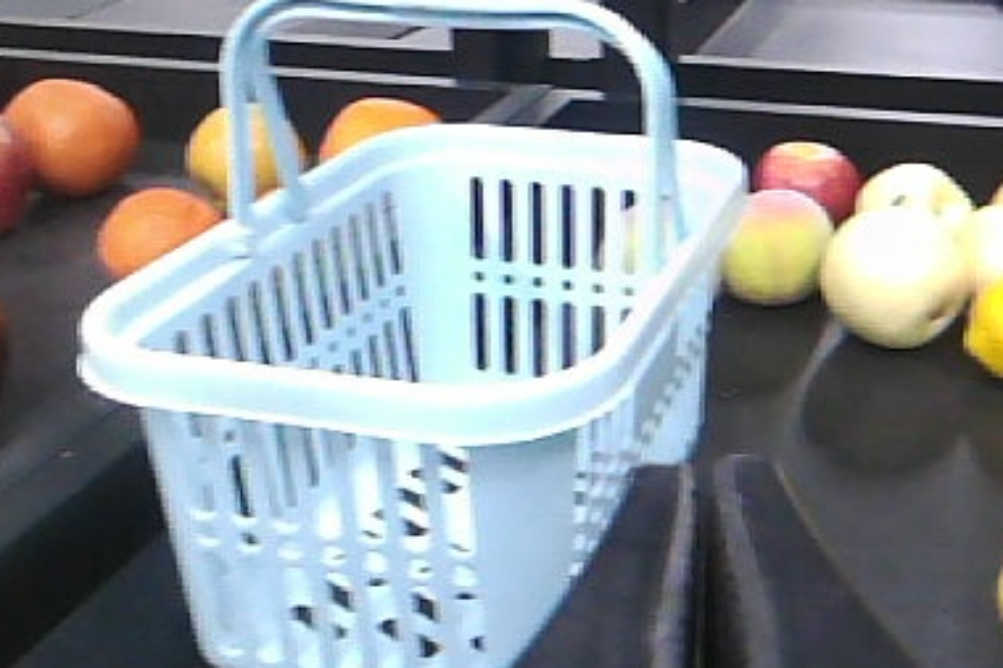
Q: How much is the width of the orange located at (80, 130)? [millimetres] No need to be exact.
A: 79
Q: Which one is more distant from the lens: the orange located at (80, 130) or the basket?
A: orange
